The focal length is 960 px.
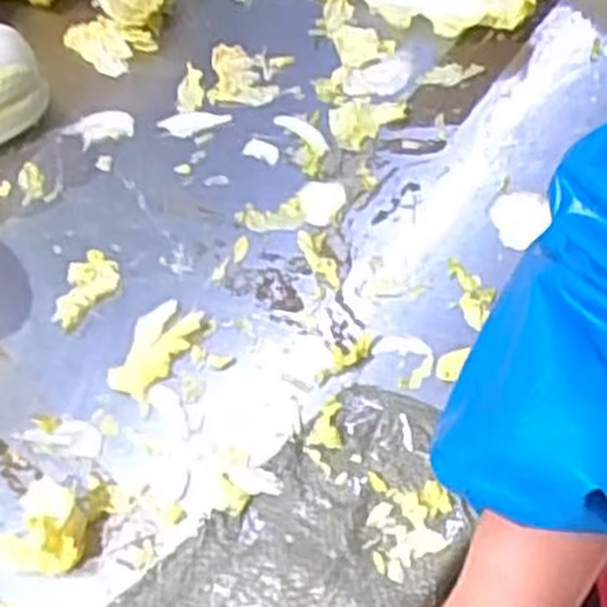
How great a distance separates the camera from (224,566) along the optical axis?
19.63 inches

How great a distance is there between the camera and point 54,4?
2.305 ft

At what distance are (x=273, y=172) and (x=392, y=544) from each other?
0.25 metres

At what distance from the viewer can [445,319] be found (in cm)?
54.9

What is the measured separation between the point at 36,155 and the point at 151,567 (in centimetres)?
28.2

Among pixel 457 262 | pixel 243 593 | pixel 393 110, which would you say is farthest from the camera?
pixel 393 110

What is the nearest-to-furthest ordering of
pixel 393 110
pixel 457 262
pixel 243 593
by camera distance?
pixel 243 593
pixel 457 262
pixel 393 110

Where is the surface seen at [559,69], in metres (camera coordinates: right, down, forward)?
(0.169, -0.155, 0.624)

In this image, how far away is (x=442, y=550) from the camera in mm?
481

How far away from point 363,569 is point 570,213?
0.23m

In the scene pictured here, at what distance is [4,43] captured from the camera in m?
0.61

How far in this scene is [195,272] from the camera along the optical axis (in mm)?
593

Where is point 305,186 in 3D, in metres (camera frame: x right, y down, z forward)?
(0.003, -0.072, 0.608)

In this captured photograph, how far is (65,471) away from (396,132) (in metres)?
0.28

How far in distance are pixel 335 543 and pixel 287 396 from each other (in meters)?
0.09

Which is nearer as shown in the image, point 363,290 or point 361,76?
point 363,290

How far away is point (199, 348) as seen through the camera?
563 millimetres

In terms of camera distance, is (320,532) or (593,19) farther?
(593,19)

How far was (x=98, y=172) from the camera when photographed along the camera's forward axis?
0.63m

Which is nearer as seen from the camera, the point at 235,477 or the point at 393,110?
the point at 235,477

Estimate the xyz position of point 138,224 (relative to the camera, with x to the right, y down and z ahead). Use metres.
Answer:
(-0.098, -0.047, 0.611)

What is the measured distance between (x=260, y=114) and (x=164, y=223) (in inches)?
3.81

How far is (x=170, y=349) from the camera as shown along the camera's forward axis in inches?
22.18
